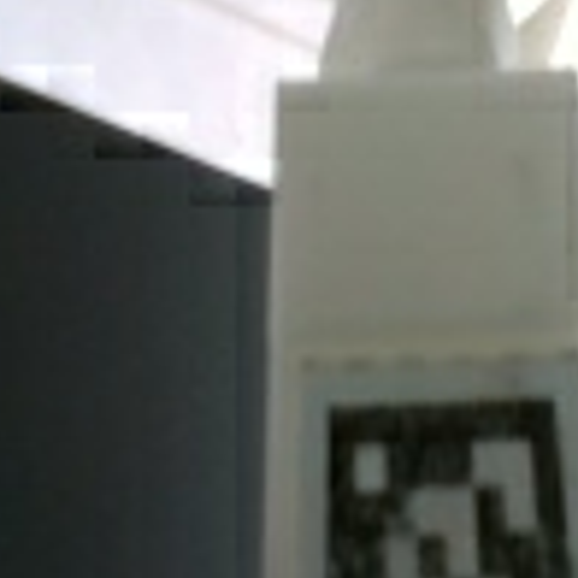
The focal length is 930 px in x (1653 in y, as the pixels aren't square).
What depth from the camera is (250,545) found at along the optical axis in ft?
0.906

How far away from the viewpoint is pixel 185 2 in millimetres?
158

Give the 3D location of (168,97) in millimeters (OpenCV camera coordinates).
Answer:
(-21, -19, 167)

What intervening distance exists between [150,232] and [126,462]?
5.3 centimetres

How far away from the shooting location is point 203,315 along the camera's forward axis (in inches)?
9.20

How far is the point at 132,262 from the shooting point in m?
0.228

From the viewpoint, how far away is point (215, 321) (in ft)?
0.770

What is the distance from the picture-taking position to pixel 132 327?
0.238 meters

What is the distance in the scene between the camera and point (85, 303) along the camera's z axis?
0.771 ft

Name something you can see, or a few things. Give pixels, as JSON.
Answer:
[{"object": "leg", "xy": [451, 386]}]

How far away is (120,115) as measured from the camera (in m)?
0.169

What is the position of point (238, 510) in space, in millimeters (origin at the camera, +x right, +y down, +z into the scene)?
(-14, 36, 268)

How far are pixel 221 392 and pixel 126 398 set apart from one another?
0.025 m

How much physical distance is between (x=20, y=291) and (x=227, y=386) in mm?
51
